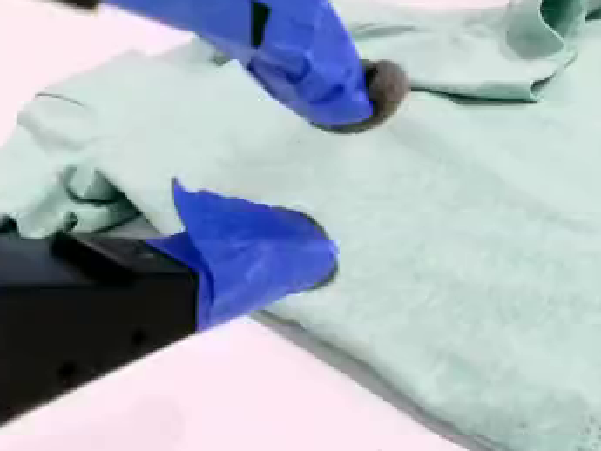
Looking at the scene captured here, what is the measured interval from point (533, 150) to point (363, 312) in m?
0.107

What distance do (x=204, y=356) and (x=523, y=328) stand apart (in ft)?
0.251

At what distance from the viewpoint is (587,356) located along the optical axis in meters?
0.155

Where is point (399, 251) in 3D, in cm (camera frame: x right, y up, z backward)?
(2.8, -0.8, -20.6)

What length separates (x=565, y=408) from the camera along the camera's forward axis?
14.3 centimetres

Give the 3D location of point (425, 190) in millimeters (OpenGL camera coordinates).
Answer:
(40, 12, -236)

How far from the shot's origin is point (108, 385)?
18.1 cm

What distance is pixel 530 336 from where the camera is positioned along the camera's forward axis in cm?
16.4

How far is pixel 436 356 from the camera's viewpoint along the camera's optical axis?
0.164 meters

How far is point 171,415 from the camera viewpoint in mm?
168

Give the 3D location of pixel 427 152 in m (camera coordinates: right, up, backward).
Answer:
(0.044, 0.028, -0.259)

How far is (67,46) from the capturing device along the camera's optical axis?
47.8 cm

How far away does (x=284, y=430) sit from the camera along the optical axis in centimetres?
15.7

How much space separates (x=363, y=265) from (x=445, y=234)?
27 mm

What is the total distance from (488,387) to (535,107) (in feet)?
0.549

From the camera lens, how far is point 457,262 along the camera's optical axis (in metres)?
0.197
